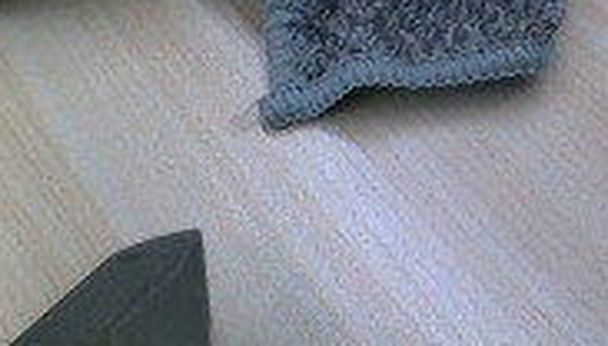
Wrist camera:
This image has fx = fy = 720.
What's the length of the vector from pixel (500, 114) to pixel (486, 144)? Give it in cm.

About 0.7cm.

Find out if pixel (204, 334) is farther than 5cm from the camera
(yes/no)

Yes.

How far away from the viewer does pixel (486, 144) sit? Give it in cm.

About 11.9cm.

